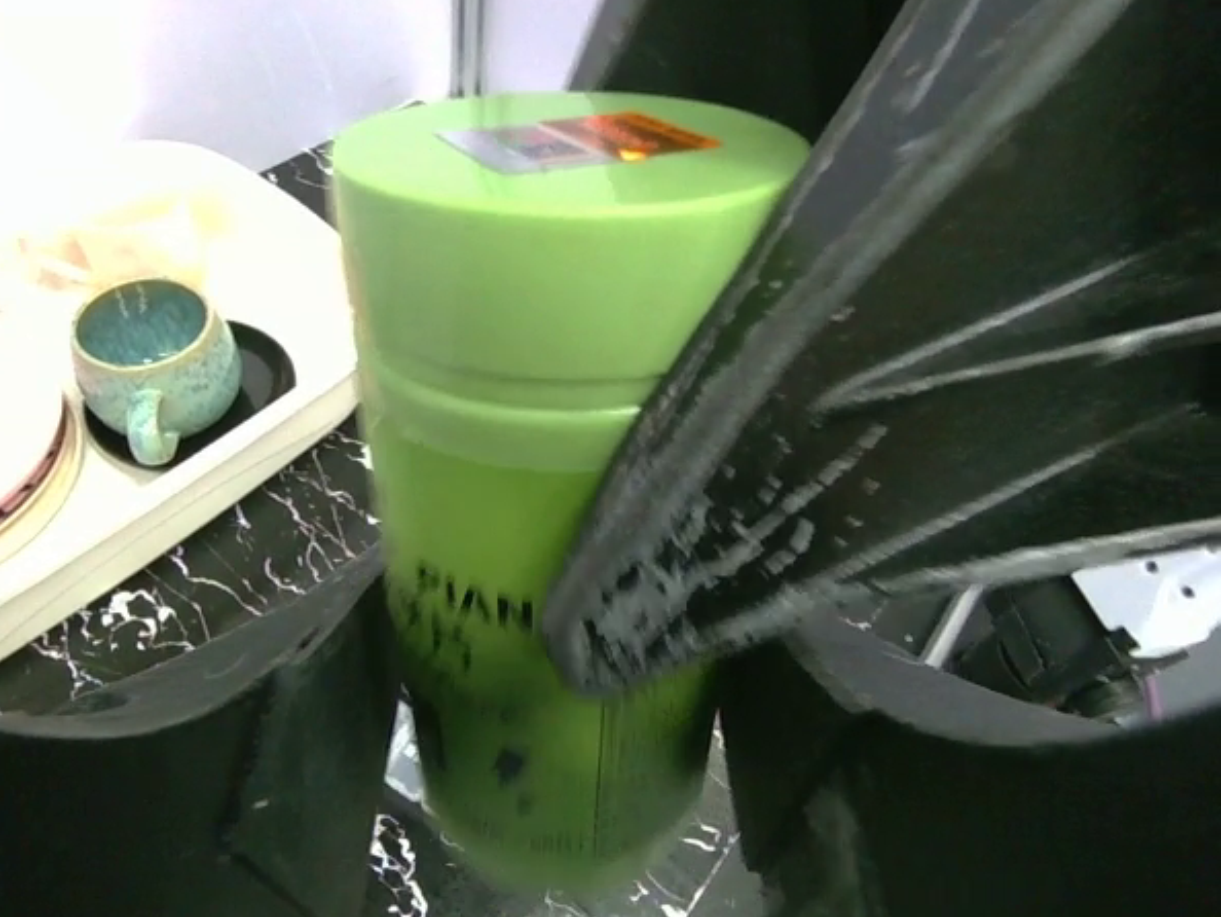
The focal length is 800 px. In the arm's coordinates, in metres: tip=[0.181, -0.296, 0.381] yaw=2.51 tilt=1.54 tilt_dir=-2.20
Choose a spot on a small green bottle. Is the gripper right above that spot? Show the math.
Small green bottle: pixel (543, 243)
Going straight down, the gripper lands at: (478, 907)
Gap right in the picture ≈ -0.011 m (measured parallel to the ground, though from here the point appears right of the landing spot)
Gap up in the picture ≈ -0.023 m (measured parallel to the ground, though from here the point appears above the landing spot)
Picture right, in the arm's axes = (cos(yaw), sin(yaw)) = (cos(2.51), sin(2.51)) = (-0.807, 0.590)
Picture up, in the arm's axes = (-sin(yaw), cos(yaw)) = (-0.590, -0.807)
Move = gap right * picture right + gap up * picture up = -0.011 * (-0.807, 0.590) + (-0.023) * (-0.590, -0.807) = (0.022, 0.012) m
New position = tip + move = (0.181, -0.296) + (0.022, 0.012) = (0.203, -0.284) m
Distance to move = sqrt(0.022^2 + 0.012^2) = 0.025 m
Lined up (within 0.02 m)? 0.025 >= 0.02, so no
